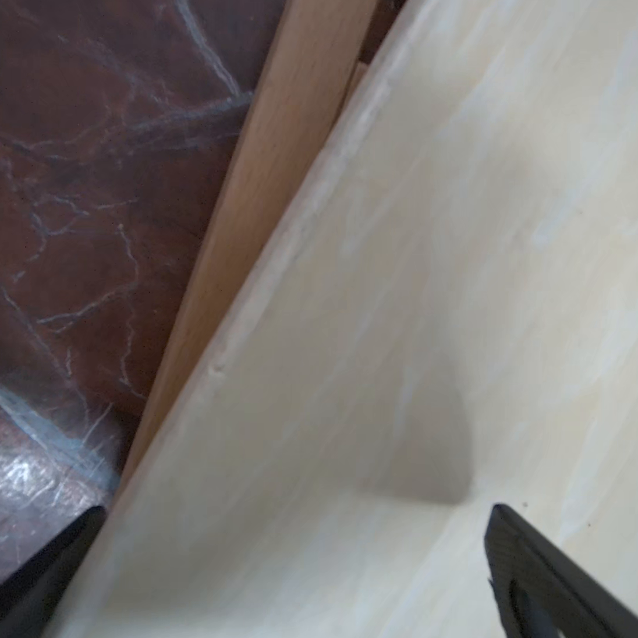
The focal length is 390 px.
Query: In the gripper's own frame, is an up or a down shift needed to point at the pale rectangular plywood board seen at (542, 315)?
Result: Up
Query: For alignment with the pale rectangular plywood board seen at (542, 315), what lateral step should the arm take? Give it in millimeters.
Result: Right 61 mm
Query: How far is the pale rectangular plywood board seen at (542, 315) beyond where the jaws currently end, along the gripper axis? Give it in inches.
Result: ~0.9 in
